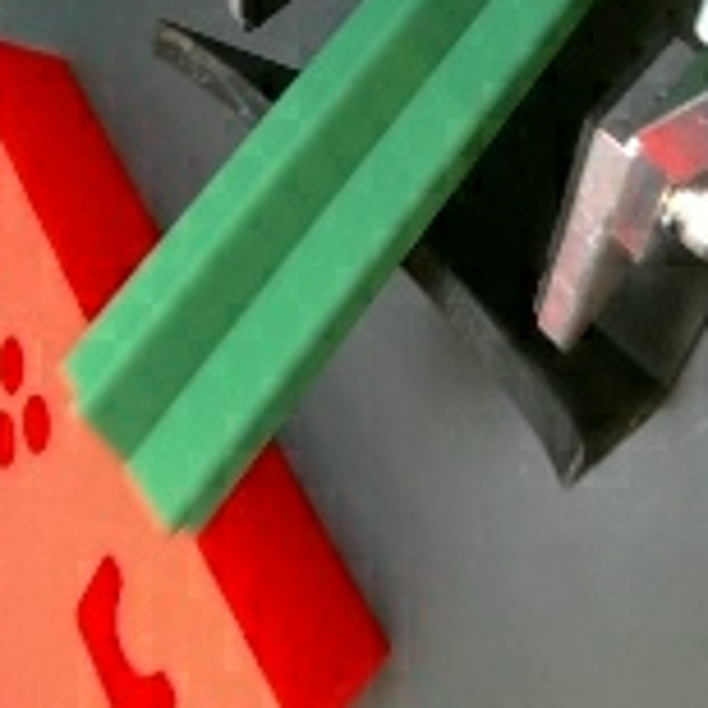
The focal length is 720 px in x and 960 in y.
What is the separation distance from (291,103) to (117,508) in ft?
0.423

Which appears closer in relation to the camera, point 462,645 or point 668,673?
point 668,673

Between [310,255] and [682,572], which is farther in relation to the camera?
[682,572]

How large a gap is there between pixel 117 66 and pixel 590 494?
0.217 metres

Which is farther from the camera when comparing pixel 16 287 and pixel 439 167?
pixel 16 287

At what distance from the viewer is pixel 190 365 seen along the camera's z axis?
4.86 inches

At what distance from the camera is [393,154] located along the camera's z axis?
131mm

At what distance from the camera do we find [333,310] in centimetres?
12.6

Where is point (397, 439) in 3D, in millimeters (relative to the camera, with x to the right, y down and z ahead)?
(13, 19, 223)

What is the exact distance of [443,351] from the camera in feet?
0.698

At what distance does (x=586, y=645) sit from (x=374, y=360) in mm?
85

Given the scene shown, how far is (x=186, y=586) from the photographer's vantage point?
0.671 ft

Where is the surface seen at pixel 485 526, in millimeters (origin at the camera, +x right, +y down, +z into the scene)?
(37, 37, 209)

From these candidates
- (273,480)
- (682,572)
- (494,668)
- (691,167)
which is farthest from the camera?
(273,480)

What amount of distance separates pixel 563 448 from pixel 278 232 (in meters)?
0.056

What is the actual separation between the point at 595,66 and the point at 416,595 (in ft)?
0.410

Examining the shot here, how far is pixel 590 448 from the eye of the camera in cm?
12.1

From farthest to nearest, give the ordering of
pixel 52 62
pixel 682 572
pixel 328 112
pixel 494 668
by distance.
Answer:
1. pixel 52 62
2. pixel 494 668
3. pixel 682 572
4. pixel 328 112

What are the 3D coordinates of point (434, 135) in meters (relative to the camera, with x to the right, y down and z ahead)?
(0.015, -0.030, 0.131)

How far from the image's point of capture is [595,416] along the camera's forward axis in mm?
132

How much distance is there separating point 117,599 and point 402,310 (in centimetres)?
11.7

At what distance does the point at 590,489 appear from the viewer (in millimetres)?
192

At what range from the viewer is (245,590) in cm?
20.4
